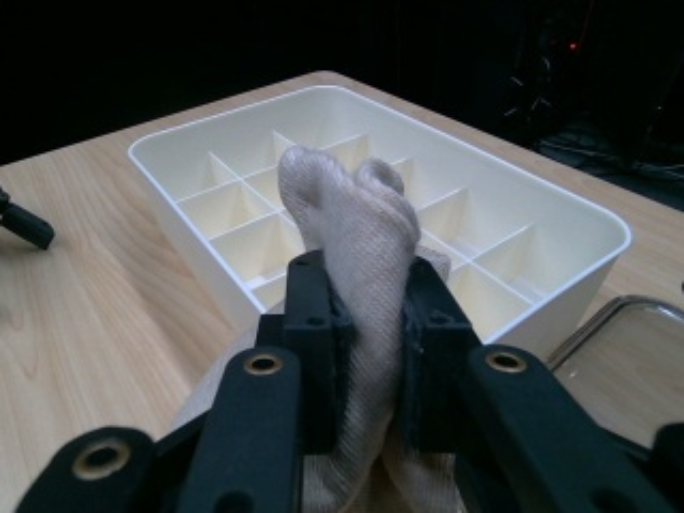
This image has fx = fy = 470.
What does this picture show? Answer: A black gripper holds a bunched-up piece of greyish-beige knit fabric in front of a white divided tray on a light wooden table.
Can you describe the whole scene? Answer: A black two-jawed gripper in the foreground pinches a crumpled, light greyish-beige cloth item. Behind it, a white plastic box divided into compartments sits on a light wood-grain table, with part of a clear, rounded-edge object at the right and a black object at the left edge. The background is very dark, with a small red light and some cables at the upper right.
I want to know how far the point near (349,214) is from the camera. Answer: I'd estimate 9.2 cm.
the depth at the spot at (646,146)? Answer: 162.6 cm from the camera.
